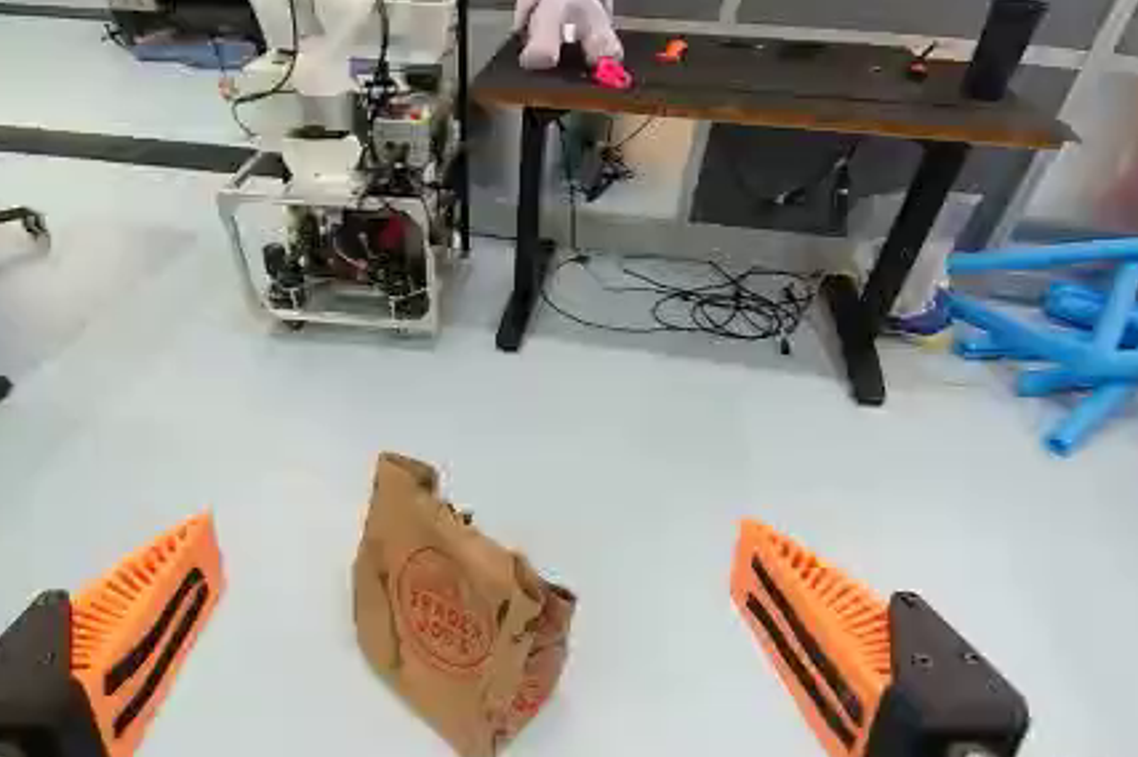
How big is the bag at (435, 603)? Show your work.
Physical span ≈ 34.4 cm
Opposite edges: (360, 535), (544, 701)
Apparent span = √((544 − 360)² + (701 − 535)²) = 248 px
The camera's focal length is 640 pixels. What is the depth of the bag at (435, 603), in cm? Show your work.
Depth = focal length × physical span / apparent span = 640 × 34.4 / 248 = 88.8 cm
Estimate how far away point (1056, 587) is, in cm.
110.2
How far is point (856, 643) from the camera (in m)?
0.128
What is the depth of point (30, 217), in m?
1.992
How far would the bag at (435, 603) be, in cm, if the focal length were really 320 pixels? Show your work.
Depth = focal length × physical span / apparent span = 320 × 34.4 / 248 = 44.4 cm
